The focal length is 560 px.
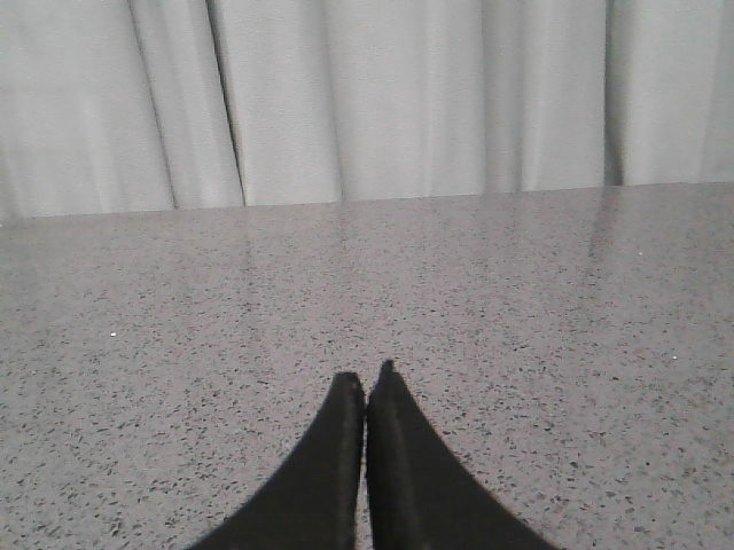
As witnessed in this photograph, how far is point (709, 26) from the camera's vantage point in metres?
0.56

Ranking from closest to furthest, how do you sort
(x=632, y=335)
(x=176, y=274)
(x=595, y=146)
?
(x=632, y=335) → (x=176, y=274) → (x=595, y=146)

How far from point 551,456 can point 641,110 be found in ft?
1.58

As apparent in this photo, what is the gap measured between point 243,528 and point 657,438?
236 mm

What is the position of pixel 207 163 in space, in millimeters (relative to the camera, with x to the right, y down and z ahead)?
(-160, -89, 565)

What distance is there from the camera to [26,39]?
51.0cm

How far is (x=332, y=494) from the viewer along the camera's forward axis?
0.236 ft

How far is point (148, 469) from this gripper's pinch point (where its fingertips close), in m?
0.17

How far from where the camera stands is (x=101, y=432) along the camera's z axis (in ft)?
0.87

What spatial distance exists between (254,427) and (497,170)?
446 mm

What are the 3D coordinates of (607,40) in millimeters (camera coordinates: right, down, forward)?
(250, -221, 596)

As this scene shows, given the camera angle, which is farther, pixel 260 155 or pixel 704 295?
pixel 260 155

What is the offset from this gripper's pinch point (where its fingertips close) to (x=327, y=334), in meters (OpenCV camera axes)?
(-0.024, 0.016, 0.225)

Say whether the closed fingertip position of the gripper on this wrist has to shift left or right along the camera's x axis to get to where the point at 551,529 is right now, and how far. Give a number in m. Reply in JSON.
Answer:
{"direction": "right", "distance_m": 0.066}

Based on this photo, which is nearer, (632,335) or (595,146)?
(632,335)

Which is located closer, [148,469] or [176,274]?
[148,469]

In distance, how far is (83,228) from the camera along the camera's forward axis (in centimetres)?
55.3

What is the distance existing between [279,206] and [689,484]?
1.490ft

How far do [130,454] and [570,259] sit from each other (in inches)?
13.02

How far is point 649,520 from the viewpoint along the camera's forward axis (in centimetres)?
20.6

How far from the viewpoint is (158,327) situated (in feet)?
1.18

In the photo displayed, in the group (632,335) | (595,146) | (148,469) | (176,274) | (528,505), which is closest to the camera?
(528,505)

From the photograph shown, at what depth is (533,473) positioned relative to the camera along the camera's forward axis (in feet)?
0.75

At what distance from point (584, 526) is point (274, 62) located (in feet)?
1.52

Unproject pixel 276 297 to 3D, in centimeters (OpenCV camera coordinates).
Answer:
(-6.3, 3.1, 39.4)

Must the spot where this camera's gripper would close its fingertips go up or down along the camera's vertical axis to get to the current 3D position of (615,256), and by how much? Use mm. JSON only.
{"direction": "up", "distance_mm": 30}

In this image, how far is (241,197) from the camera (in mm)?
587
